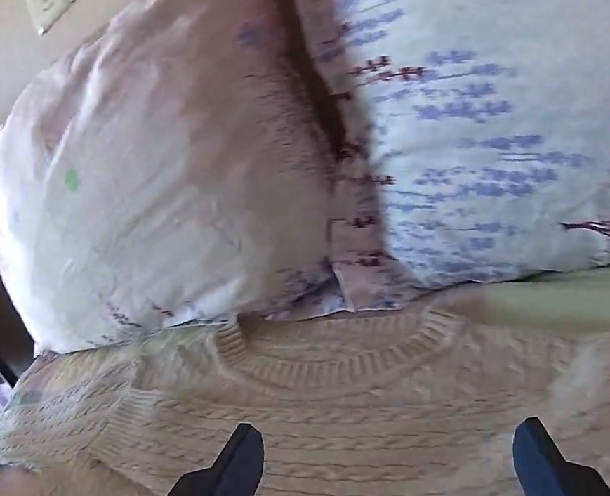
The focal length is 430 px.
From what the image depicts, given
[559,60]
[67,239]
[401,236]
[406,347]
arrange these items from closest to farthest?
[559,60] < [406,347] < [401,236] < [67,239]

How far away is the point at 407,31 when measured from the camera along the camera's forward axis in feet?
0.786

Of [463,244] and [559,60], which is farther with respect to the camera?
[463,244]

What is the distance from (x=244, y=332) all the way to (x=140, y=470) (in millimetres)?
150

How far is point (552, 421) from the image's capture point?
17.9cm

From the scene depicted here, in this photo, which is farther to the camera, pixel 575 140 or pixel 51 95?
pixel 51 95

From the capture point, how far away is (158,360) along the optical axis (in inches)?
15.48

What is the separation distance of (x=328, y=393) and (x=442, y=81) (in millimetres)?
211

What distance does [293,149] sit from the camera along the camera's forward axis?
31.5 cm

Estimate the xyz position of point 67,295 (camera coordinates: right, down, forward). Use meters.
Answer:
(-0.260, 0.040, 0.415)

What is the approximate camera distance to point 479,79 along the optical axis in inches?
8.79

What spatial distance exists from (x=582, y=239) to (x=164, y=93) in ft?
1.007

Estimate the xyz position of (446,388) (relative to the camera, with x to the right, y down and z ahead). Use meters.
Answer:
(0.082, 0.081, 0.231)

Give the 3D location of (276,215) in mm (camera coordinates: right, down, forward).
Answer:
(-21, -25, 324)

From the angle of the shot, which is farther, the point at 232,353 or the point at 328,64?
the point at 232,353

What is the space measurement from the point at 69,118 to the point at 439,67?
11.69 inches

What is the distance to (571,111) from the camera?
0.200 meters

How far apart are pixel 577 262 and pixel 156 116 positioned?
1.038 ft

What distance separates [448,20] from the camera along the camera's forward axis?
22.0 centimetres

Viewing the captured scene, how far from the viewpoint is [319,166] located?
332 millimetres

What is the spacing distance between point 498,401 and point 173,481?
220 millimetres

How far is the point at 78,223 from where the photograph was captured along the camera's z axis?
0.360 meters

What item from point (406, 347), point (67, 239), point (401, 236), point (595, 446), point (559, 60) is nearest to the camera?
point (595, 446)
